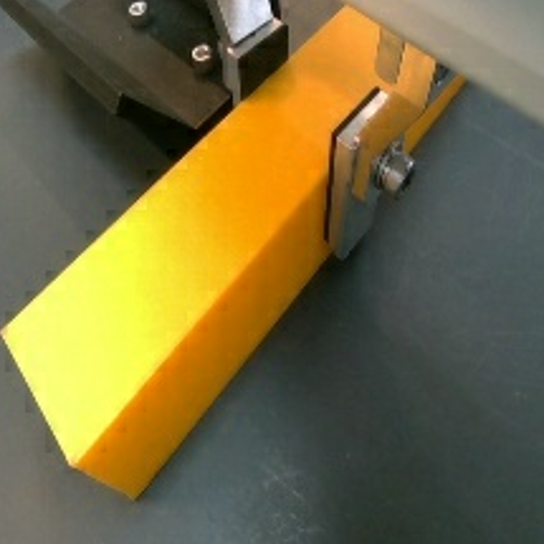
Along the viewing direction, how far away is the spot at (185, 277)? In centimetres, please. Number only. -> 10.6
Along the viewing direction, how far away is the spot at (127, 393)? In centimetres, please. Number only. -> 9.4
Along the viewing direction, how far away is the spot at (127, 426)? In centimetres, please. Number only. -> 9.7
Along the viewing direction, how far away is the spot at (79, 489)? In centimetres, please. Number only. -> 12.3
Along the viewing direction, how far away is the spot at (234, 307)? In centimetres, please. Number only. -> 11.0
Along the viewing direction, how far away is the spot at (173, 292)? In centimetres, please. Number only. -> 10.4
